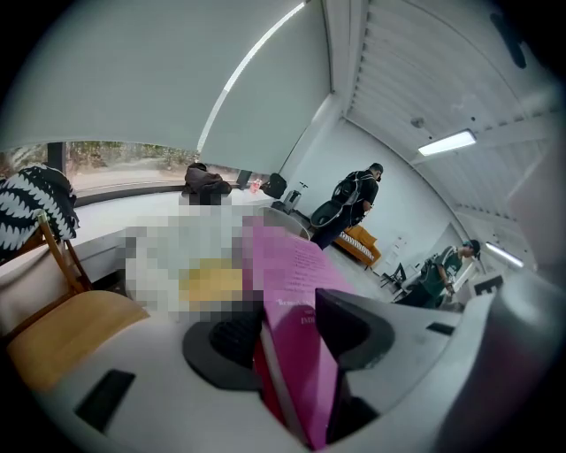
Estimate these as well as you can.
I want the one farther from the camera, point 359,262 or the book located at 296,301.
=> Point 359,262.
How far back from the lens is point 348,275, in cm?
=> Approximately 231 centimeters.
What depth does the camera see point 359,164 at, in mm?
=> Approximately 2717 millimeters.
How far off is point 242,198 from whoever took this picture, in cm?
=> Approximately 146 centimeters.
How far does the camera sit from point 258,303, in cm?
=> Approximately 8 centimeters.
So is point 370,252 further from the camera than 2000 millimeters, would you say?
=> Yes.
